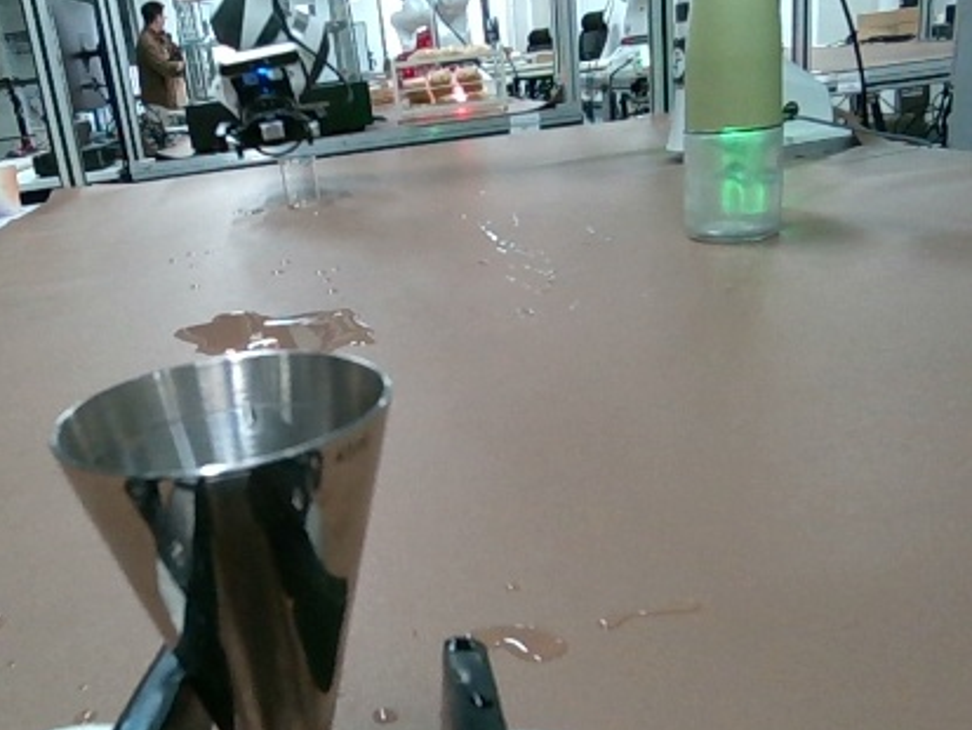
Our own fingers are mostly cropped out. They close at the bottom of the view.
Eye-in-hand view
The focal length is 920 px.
Prompt: What left-right shift would put the TCP in line with the jigger? (Unit: centimetres) Positive means right.
Response: -0.8

Prompt: To aim straight at the jigger, how far up or down in the gripper's frame should the gripper travel? (Unit: centimetres) Count down as positive.
Response: -5.6

